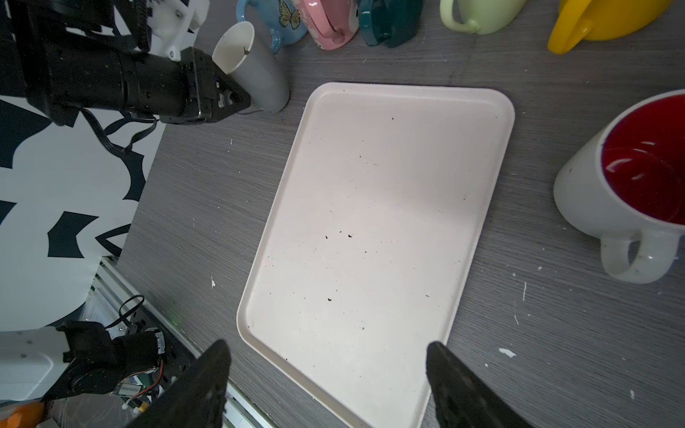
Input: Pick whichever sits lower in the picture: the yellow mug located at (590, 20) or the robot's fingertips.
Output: In the picture, the robot's fingertips appear lower than the yellow mug located at (590, 20).
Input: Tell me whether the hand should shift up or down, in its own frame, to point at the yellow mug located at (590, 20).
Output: Move up.
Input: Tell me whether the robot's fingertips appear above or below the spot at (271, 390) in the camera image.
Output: The robot's fingertips appear above the spot at (271, 390) in the camera image.
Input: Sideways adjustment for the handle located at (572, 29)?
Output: Approximately 20.9 cm to the right.
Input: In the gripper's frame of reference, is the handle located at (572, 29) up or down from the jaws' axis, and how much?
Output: You'd move 12.8 cm up.
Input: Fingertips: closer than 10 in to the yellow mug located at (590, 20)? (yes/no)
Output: No
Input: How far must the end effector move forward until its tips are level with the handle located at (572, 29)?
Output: Roughly 18.3 cm.
